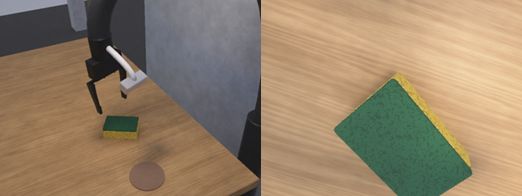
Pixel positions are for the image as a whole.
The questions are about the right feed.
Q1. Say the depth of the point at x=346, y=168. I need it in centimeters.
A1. I'd say 26 centimeters.

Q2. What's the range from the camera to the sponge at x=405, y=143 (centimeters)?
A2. The sponge at x=405, y=143 sits about 20 centimeters away.

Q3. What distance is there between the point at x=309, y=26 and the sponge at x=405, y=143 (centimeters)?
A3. roughly 13 centimeters

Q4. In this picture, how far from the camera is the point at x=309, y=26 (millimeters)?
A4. 231 millimeters.

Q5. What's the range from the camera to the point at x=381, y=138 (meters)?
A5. Maybe 0.20 meters.

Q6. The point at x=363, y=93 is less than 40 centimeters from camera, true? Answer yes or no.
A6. yes

